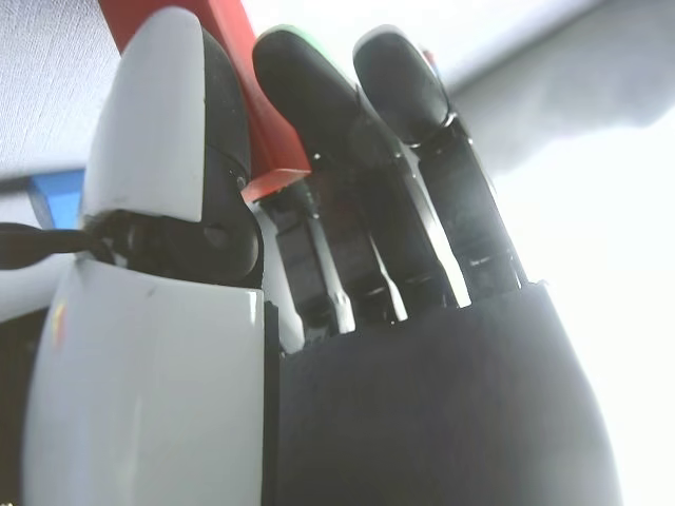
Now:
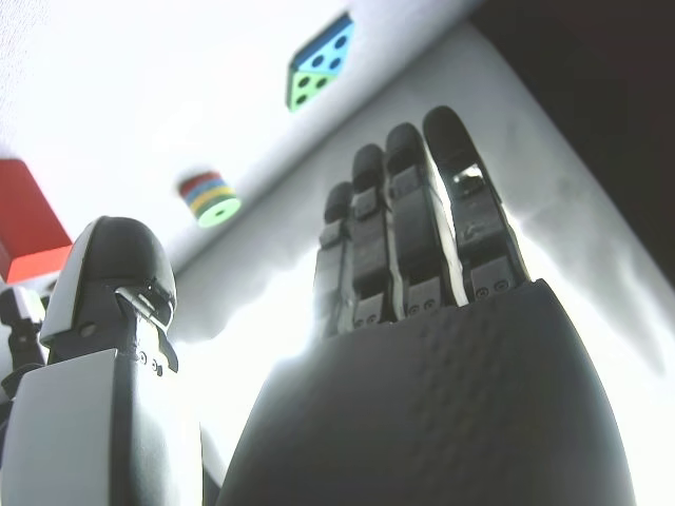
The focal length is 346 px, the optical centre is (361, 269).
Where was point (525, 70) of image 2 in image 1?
out of view
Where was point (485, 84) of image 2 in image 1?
out of view
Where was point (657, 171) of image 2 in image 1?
out of view
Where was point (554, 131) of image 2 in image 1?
out of view
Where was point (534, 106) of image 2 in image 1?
out of view
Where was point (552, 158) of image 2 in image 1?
out of view
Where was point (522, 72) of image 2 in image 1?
out of view
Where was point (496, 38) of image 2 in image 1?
out of view
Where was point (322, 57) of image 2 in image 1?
out of view
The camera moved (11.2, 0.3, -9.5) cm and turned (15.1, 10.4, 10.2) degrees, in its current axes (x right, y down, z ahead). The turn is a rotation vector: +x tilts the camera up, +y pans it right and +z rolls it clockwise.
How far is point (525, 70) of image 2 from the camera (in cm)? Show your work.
Same point in image 1: out of view, so can't triangulate
Depth ≈ 28.2 cm
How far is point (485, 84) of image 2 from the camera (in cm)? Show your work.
Same point in image 1: out of view, so can't triangulate
Depth ≈ 28.6 cm
